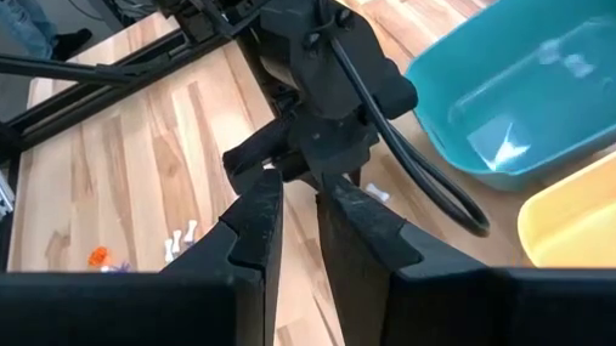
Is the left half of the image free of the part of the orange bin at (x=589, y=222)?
Yes.
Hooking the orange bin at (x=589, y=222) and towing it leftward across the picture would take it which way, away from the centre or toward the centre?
Toward the centre.
